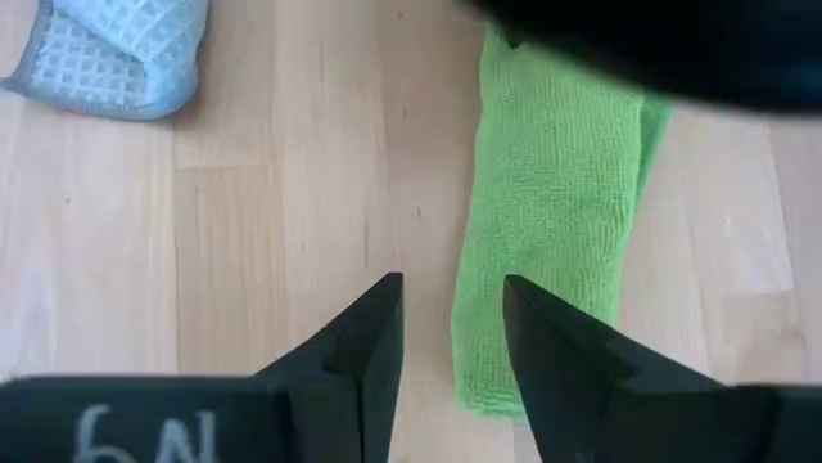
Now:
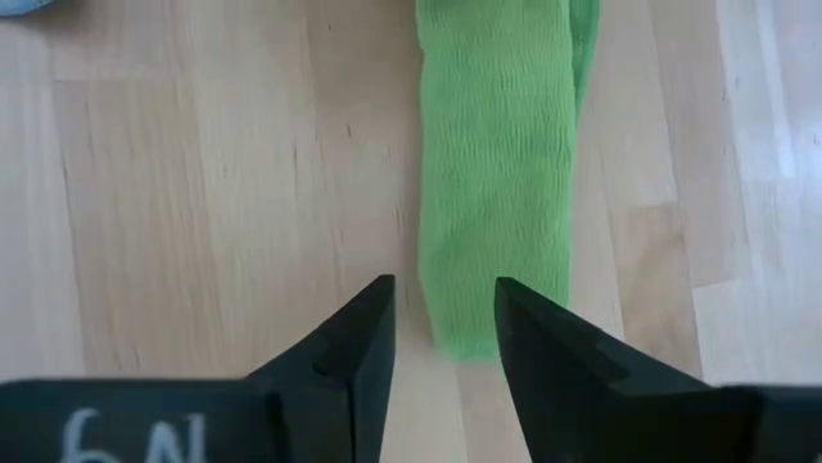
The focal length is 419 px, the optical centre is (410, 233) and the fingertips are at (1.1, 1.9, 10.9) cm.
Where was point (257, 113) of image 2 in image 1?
[334, 192]
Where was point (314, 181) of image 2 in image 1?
[380, 256]
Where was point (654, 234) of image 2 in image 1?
[761, 328]
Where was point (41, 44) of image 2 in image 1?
[167, 141]
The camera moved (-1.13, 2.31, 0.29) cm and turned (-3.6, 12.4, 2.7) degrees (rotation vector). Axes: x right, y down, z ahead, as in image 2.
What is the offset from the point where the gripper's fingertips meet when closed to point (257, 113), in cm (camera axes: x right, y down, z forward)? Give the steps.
Same point in image 1: (334, 192)
Lens distortion: small
Without the rotation = (334, 192) rotated by (3.6, -12.4, -2.7) degrees = (231, 168)
Shift in y = 168 - 113 = 55 px
Pixels from centre = 168 - 233 = -65 px
Depth = (focal length * move down - pixels from centre * move ahead) / shift = (419 * 2.31 - (-65) * 0.29) / 55 = (967.89 - (-18.85)) / 55 = 986.74 / 55 = 17.9 cm
Right of the camera = (x - centre x) * depth / focal length = (257 - 410) * 17.9 / 419 = -6.5 cm
Down from the camera = (y - centre y) * depth / focal length = (113 - 233) * 17.9 / 419 = -5.1 cm
From the fingertips = (right, down, depth) - fingertips = (-6.5, -5.1, 17.9) - (1.1, 1.9, 10.9) = (-7.6, -7.0, 7.0) cm
Would the fingertips close on that exact spot? no
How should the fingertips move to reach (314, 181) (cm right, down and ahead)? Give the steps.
Same point in image 1: (380, 256)
Lens distortion: small
Without the rotation = (380, 256) rotated by (3.6, -12.4, -2.7) degrees = (287, 234)
Shift in y = 234 - 181 = 53 px
Pixels from centre = 234 - 233 = 1 px
Depth = (focal length * move down - pixels from centre * move ahead) / shift = (419 * 2.31 - 1 * 0.29) / 53 = (967.89 - 0.29) / 53 = 967.6 / 53 = 18.3 cm
Right of the camera = (x - centre x) * depth / focal length = (314 - 410) * 18.3 / 419 = -4.2 cm
Down from the camera = (y - centre y) * depth / focal length = (181 - 233) * 18.3 / 419 = -2.3 cm
From the fingertips = (right, down, depth) - fingertips = (-4.2, -2.3, 18.3) - (1.1, 1.9, 10.9) = (-5.3, -4.2, 7.4) cm
Would the fingertips close on that exact spot? no
